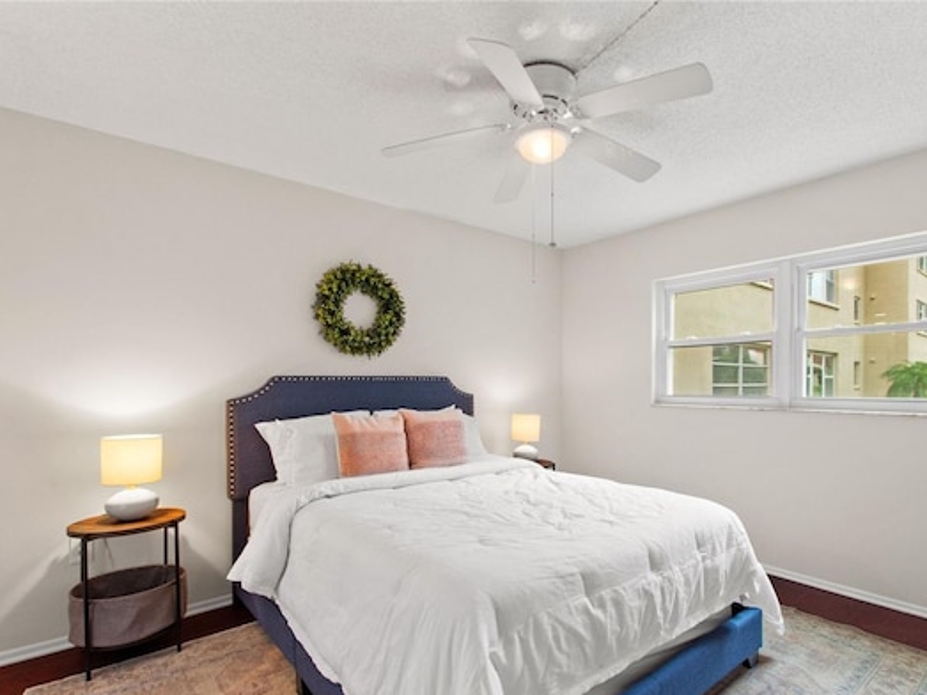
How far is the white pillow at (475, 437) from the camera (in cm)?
356.4
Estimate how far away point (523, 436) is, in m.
4.152
